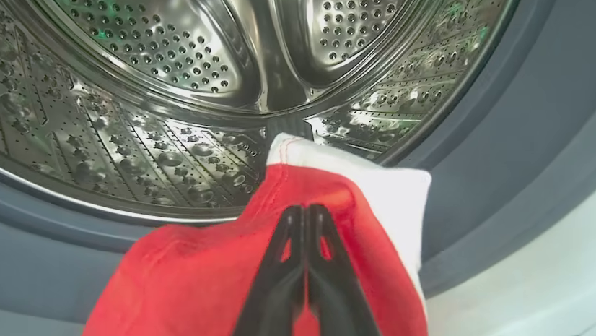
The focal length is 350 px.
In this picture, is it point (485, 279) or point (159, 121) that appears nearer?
point (485, 279)

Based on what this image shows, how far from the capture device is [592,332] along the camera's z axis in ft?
0.581

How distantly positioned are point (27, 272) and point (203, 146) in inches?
11.34

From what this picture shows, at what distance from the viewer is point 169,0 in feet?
1.367

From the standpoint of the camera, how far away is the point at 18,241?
0.183 m

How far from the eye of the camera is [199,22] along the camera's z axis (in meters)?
0.435

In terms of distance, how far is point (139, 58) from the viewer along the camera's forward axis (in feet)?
1.485

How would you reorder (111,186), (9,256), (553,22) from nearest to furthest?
(553,22) → (9,256) → (111,186)

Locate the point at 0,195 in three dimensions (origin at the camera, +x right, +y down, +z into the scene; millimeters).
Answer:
(-167, 15, 194)

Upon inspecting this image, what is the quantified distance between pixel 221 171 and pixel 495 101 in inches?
13.04

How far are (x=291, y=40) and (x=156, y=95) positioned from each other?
194mm

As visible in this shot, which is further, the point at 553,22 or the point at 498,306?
the point at 498,306

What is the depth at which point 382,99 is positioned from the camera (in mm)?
441

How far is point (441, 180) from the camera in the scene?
6.95 inches

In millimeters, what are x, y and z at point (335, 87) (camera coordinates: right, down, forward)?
(53, -113, 494)

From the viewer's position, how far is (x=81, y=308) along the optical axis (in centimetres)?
17.7

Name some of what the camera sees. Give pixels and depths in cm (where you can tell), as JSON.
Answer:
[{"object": "perforated steel drum", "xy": [167, 12], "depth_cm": 42.5}, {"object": "grey rubber ring", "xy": [529, 121]}]

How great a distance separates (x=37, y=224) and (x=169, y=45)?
0.314 metres
